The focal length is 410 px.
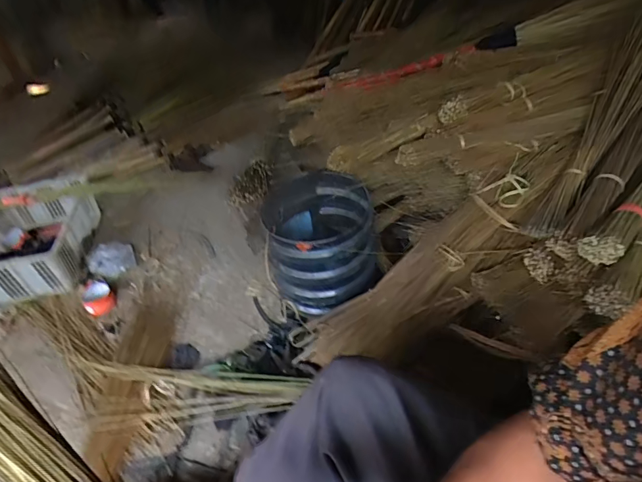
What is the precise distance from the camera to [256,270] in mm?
1157

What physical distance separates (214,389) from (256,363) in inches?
4.50

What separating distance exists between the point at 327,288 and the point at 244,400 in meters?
0.293

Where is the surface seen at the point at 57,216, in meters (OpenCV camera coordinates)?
(-0.899, -0.084, 1.400)

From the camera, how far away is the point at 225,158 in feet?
5.397

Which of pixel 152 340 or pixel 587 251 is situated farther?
pixel 152 340

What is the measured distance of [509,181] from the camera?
86.5 centimetres

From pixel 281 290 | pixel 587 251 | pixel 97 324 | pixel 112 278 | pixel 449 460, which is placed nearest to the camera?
pixel 449 460

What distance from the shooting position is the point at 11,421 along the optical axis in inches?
14.72

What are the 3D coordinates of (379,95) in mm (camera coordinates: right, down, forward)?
(149, -368, 1035)

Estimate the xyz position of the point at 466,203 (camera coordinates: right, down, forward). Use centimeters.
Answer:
(33.3, -8.6, 93.8)

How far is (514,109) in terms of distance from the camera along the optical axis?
1002 mm

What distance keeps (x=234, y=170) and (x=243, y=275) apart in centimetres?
58.5

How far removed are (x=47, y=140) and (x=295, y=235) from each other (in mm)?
1313

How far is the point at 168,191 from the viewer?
1437mm

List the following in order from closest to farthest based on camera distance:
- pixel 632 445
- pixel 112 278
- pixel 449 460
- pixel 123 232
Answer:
pixel 632 445, pixel 449 460, pixel 112 278, pixel 123 232

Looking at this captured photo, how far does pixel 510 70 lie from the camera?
102.6 cm

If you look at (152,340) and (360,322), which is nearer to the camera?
(360,322)

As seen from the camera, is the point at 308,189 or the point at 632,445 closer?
the point at 632,445

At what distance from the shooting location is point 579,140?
0.920 m

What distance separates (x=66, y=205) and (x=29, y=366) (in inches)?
22.47

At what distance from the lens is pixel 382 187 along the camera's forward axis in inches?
39.15

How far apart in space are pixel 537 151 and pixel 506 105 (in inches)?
5.23
